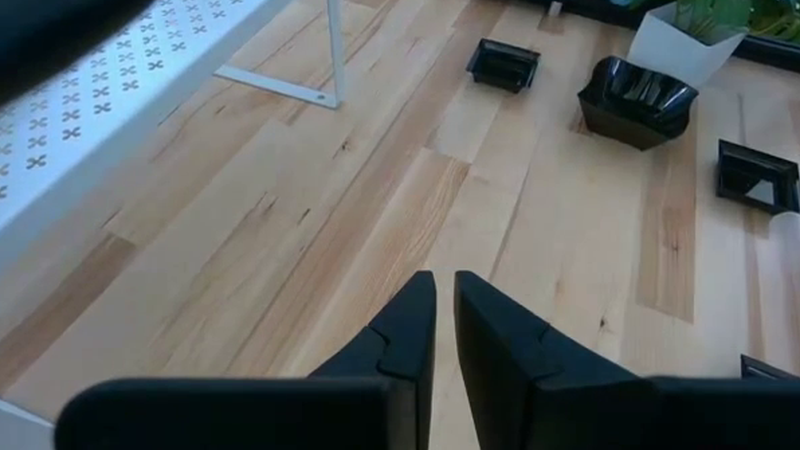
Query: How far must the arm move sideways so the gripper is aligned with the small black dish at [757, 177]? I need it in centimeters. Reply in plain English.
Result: Centering the tool tip on the small black dish at [757, 177] calls for a sideways translation of 28.1 centimeters right.
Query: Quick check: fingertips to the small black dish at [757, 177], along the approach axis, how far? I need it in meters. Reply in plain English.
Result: To be level with the small black dish at [757, 177], the gripper must still advance 0.253 meters.
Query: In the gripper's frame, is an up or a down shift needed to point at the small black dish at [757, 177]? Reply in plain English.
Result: In the end effector's frame, pointing straight at the small black dish at [757, 177] requires the gripper to move down.
